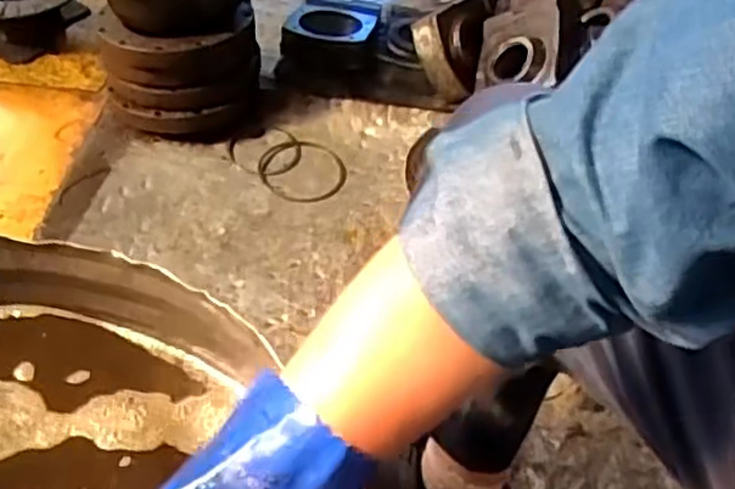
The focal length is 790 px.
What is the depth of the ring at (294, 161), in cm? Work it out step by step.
Endpoints: (256, 170), (347, 170)
True size ≈ 13.4 cm
Apparent size = 347 - 256 = 91 px
Distance from the camera = focal length · true size / apparent size = 790 · 13.4 / 91 = 116.3 cm
